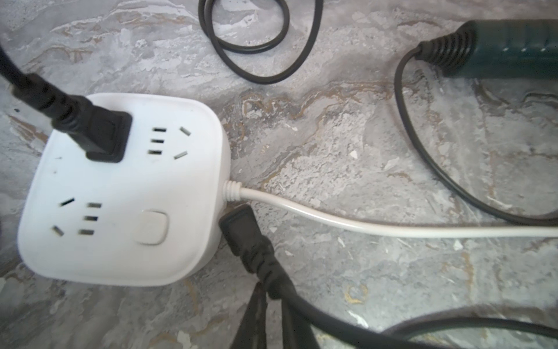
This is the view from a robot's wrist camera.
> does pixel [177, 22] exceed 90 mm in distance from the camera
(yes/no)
yes
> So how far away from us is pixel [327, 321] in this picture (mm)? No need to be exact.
approximately 61 mm
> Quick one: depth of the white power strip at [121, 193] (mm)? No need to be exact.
approximately 99 mm
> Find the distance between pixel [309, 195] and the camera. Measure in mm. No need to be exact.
approximately 130 mm
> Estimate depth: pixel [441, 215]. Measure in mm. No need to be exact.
approximately 129 mm
